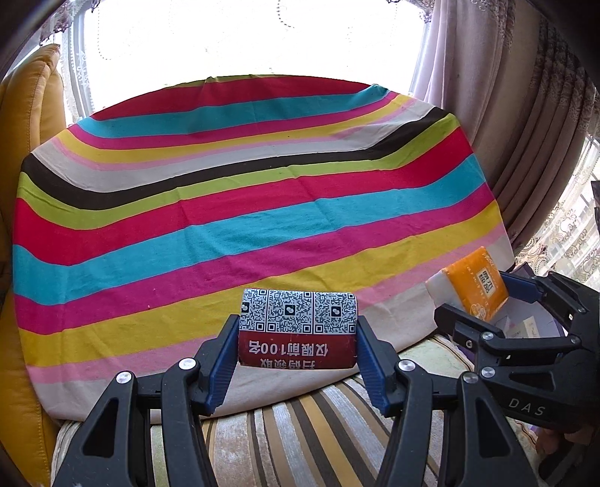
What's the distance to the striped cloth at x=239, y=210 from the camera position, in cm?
roughly 30.6 cm
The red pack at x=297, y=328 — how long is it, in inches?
roughly 2.2 in
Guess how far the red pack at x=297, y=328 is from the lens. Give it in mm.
roughly 104 mm
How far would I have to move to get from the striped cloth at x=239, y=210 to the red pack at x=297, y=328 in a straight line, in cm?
roughly 23.8 cm
